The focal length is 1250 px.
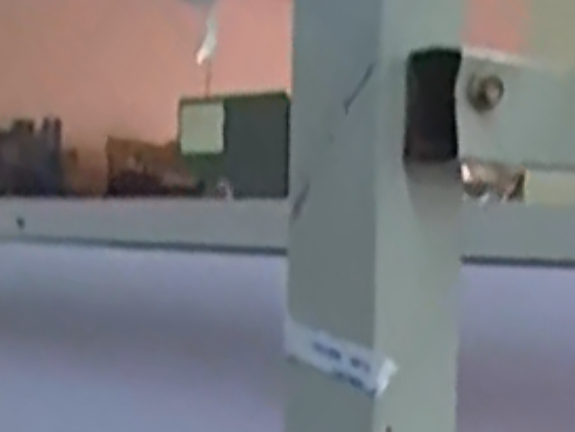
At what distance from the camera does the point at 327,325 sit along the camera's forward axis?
34.9 cm

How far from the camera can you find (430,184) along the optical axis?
34.8 cm

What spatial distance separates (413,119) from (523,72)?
3.6cm

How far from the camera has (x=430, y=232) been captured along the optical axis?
35.2 cm

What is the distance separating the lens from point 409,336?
34.4 cm

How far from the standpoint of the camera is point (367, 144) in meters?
0.34

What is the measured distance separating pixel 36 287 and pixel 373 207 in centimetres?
55.1

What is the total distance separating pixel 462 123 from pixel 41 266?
0.55 metres

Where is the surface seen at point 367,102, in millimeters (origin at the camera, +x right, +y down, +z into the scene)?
(22, -31, 340)

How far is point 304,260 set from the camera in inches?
14.03

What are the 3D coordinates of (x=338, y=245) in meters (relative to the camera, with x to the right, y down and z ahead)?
(0.014, 0.008, 0.345)

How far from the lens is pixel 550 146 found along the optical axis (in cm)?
36.1

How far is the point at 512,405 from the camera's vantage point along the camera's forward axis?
45.4 cm

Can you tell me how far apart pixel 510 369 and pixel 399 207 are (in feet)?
0.43

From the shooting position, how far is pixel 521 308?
43.9 centimetres

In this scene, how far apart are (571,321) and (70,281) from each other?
48.4 centimetres

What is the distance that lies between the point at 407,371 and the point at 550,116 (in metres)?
0.09

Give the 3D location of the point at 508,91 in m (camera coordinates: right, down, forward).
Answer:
(0.062, -0.035, 0.349)
